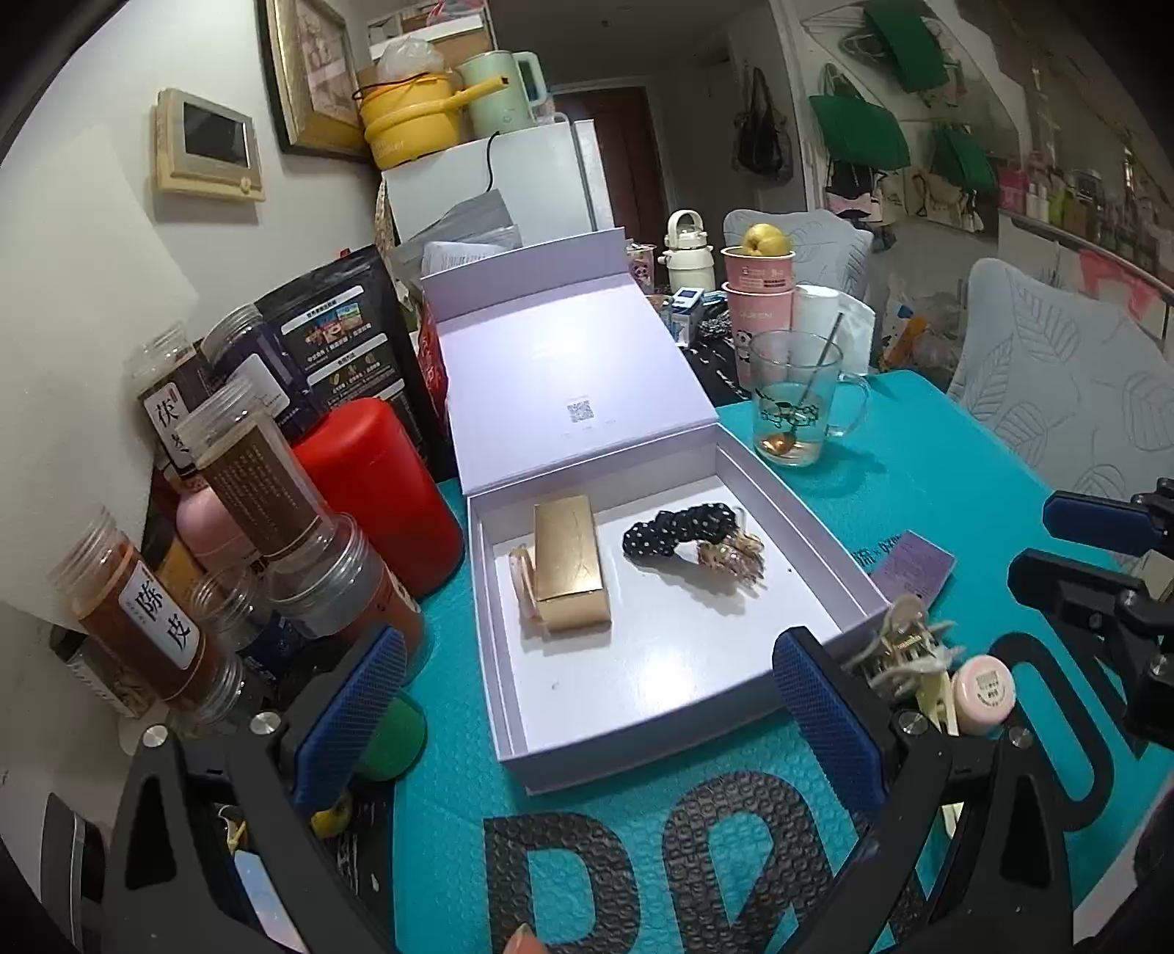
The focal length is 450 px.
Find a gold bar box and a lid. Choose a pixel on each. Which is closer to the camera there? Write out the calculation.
Gold bar box: at (569, 581), depth ≈ 28.5 cm
Lid: at (564, 372), depth ≈ 39.8 cm
Depths: 28.5 < 39.8
Closer to the camera: gold bar box
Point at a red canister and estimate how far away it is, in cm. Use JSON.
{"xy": [360, 459], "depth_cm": 28.0}
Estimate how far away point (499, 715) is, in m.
0.212
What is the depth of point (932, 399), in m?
0.420
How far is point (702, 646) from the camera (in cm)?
27.1
